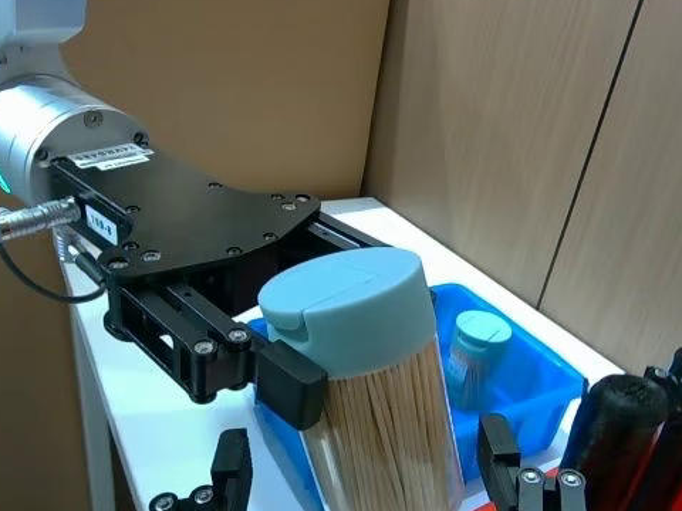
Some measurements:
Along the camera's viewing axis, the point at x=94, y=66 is 67 centimeters out.
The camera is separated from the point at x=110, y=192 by 20 centimeters.
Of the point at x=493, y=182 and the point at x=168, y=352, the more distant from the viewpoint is the point at x=493, y=182.
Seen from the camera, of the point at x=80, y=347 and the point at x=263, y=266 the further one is the point at x=80, y=347.
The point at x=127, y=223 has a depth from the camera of 19 centimeters.
